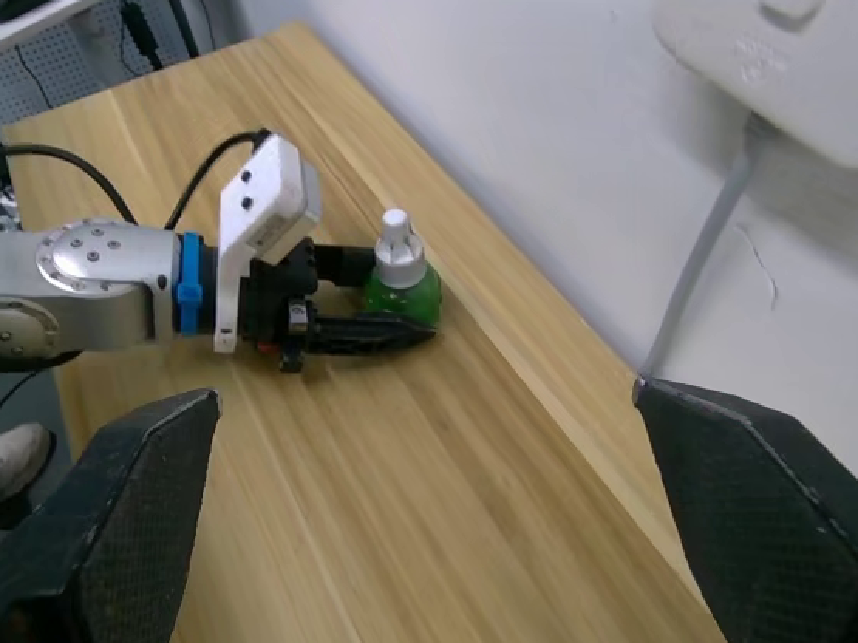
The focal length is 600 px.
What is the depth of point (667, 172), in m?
0.296
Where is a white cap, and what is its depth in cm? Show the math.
Location: (401, 263)
Endpoints: (396, 209), (402, 287)
Apparent span = √((402 − 396)² + (287 − 209)²) = 78 px
Physical span ≈ 4.5 cm
Distance = focal length × physical span / apparent span = 600 × 4.5 / 78 = 34.6 cm
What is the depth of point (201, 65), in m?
0.609
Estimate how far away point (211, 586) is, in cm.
30.2
